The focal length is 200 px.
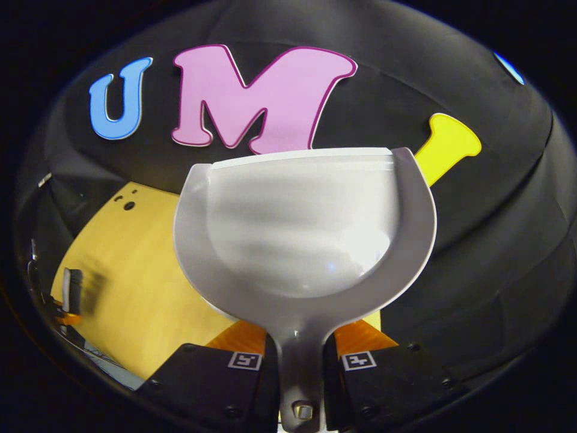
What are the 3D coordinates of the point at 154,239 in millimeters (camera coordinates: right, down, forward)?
(-379, 69, 445)

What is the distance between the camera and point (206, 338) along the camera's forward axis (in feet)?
0.968

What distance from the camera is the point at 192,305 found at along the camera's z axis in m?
0.348

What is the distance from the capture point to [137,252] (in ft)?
1.302

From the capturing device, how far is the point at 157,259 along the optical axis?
40.5 centimetres

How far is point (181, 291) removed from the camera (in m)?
0.364

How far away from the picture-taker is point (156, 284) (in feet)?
1.166

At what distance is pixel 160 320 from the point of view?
0.959ft

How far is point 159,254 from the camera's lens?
416mm

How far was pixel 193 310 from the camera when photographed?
0.338 metres
